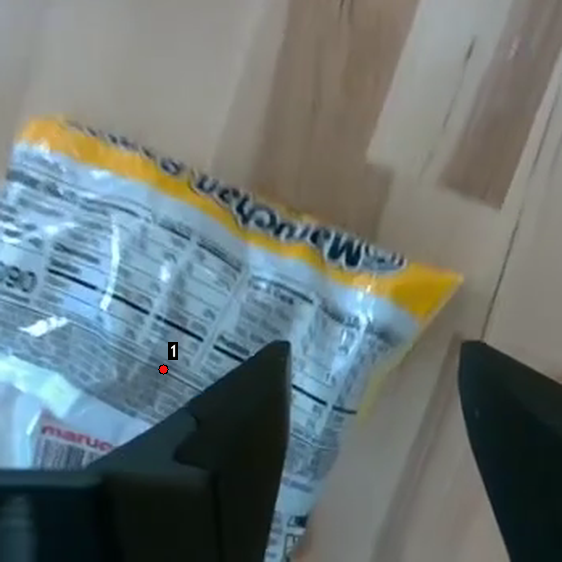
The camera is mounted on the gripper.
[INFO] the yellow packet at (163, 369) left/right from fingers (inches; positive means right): -2
